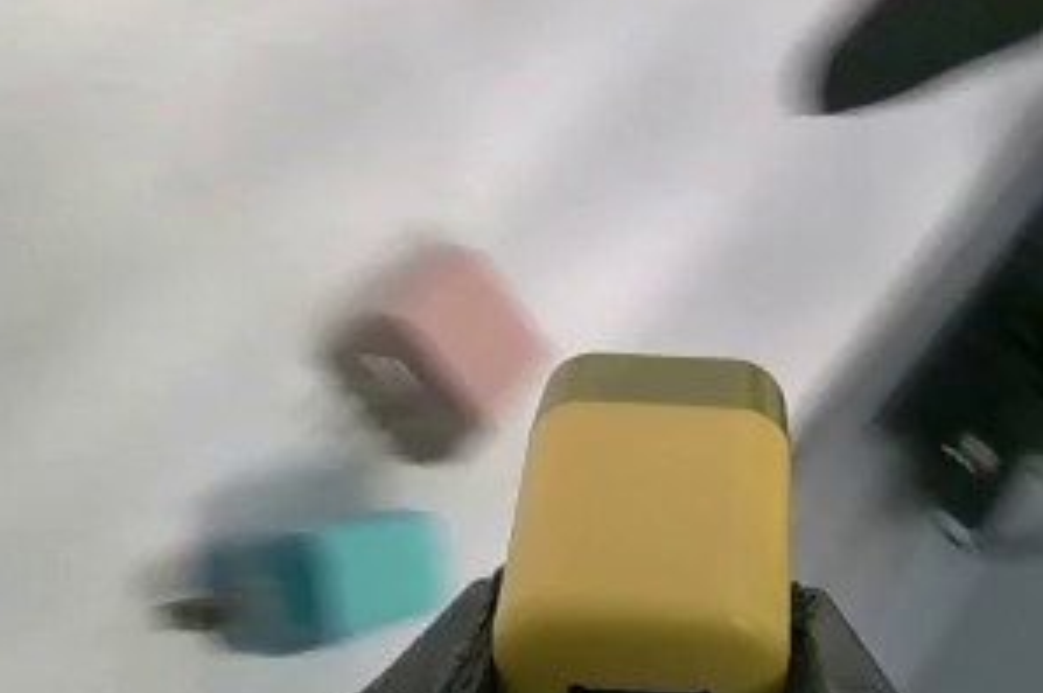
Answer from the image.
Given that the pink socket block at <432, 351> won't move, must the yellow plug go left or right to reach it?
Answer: left
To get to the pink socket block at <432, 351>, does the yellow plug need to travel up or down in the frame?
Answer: up
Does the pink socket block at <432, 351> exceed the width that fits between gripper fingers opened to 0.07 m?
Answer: no
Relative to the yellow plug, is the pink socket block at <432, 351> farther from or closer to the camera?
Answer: farther
